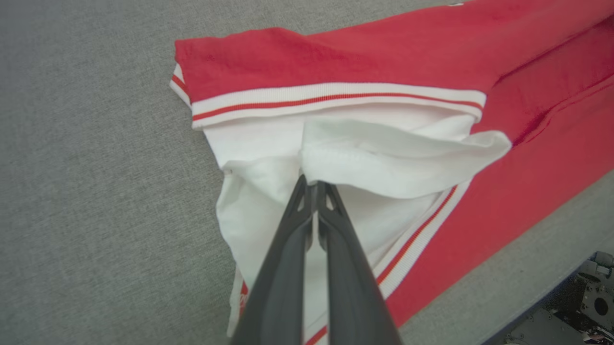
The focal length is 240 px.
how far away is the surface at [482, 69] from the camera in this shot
0.15 metres
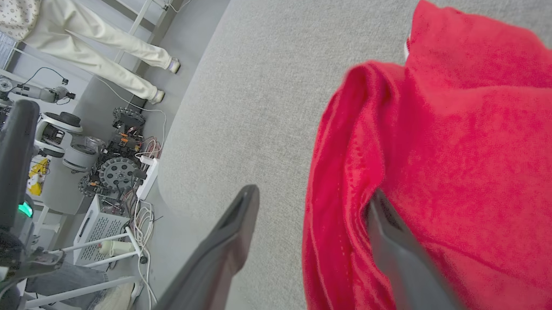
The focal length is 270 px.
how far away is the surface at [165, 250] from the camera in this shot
1.49 metres
